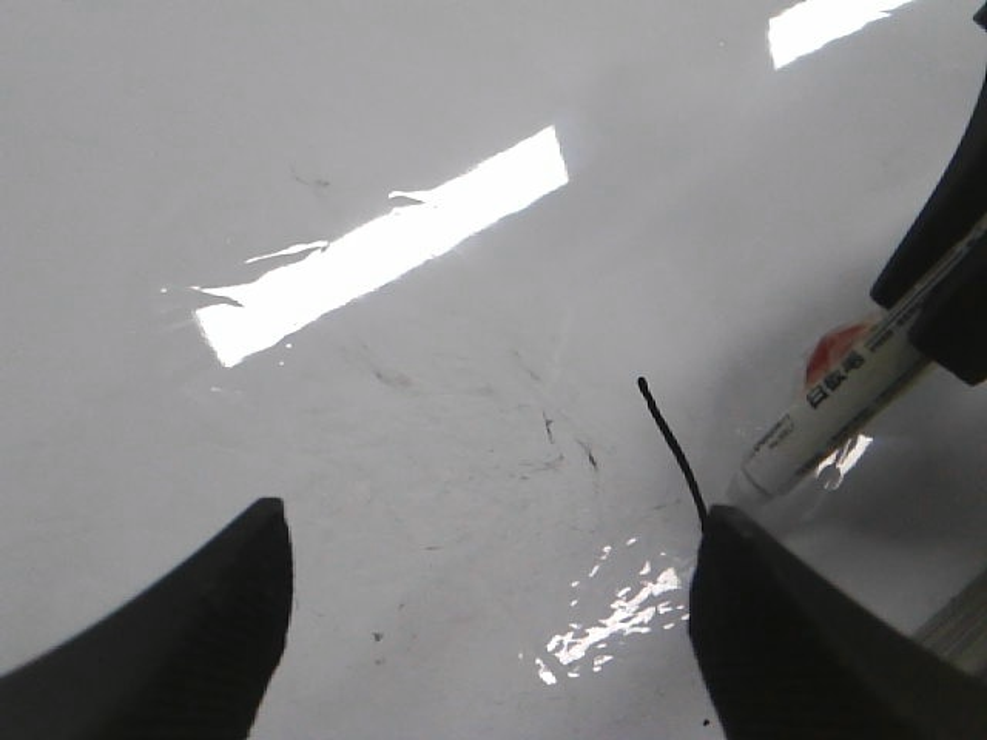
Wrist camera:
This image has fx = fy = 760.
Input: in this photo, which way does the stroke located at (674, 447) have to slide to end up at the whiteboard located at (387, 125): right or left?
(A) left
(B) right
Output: (A)
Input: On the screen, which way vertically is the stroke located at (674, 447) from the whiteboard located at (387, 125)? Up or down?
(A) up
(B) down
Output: (B)
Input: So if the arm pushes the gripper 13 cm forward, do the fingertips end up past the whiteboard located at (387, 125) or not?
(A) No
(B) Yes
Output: (A)
